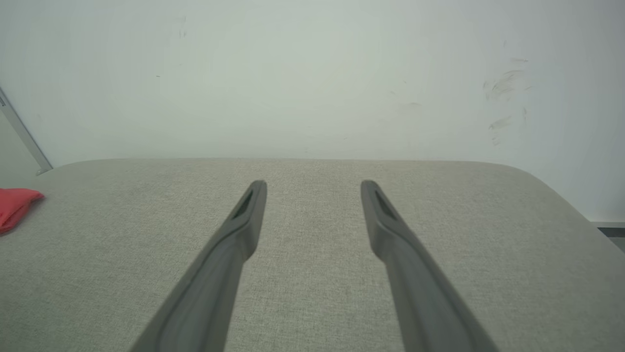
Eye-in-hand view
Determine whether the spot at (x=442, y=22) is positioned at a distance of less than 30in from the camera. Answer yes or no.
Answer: yes
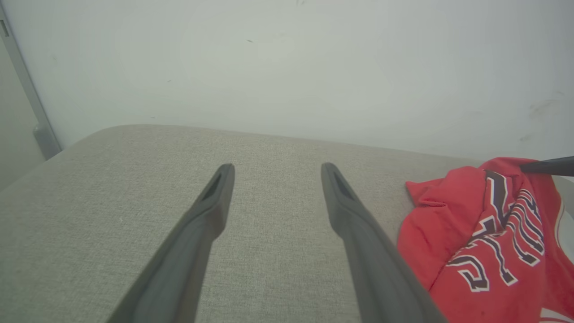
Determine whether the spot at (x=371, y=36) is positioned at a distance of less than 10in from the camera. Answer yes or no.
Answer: no
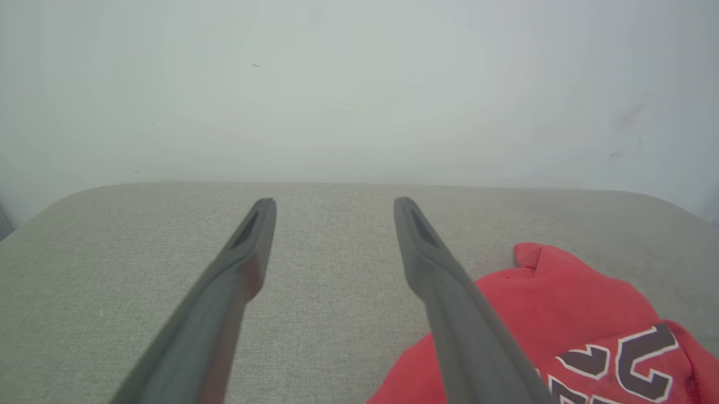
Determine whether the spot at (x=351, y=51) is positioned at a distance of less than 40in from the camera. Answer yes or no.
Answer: yes
